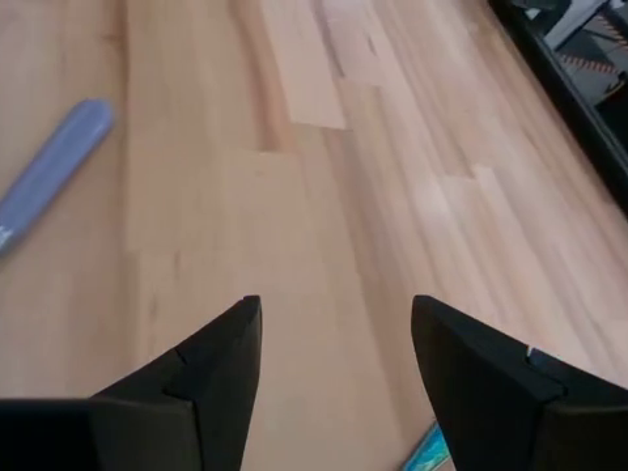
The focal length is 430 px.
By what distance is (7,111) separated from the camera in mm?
191

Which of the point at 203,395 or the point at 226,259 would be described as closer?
the point at 203,395

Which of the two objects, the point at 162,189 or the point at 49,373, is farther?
the point at 162,189

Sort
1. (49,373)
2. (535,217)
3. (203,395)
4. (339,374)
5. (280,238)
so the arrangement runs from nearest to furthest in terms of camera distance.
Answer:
1. (203,395)
2. (49,373)
3. (339,374)
4. (280,238)
5. (535,217)

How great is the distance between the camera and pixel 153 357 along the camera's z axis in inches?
6.40

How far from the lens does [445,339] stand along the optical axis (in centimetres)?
8.8

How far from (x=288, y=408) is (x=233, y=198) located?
0.343 ft

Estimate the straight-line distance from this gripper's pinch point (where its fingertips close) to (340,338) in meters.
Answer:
0.094

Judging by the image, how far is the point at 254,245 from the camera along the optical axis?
0.676ft

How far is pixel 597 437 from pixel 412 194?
0.226 m

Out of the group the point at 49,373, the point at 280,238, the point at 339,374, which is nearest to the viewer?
the point at 49,373

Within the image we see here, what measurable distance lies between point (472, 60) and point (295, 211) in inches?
11.01

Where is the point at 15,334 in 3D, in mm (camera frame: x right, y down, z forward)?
(-108, 36, 149)

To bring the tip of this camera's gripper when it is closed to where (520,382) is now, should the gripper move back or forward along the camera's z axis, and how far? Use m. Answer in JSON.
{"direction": "back", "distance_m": 0.045}

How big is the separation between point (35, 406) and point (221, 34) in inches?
11.40

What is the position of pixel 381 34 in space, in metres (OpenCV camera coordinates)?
(0.057, -0.171, 0.360)

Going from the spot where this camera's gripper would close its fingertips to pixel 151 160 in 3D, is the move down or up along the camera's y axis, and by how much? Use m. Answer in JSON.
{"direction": "up", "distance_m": 0.057}

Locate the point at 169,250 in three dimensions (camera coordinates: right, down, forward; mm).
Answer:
(-65, 7, 188)

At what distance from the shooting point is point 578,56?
117.39 inches

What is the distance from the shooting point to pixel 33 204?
0.170 metres

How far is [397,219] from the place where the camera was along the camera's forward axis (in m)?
0.253

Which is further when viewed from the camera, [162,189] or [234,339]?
[162,189]

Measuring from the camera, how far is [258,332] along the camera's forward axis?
0.302 feet

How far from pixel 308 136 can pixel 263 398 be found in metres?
0.156

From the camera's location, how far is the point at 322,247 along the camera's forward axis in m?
0.221

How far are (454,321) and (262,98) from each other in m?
0.210

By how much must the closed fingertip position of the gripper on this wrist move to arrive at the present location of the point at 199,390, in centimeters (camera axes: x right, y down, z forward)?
(-2.4, 0.2, -5.1)
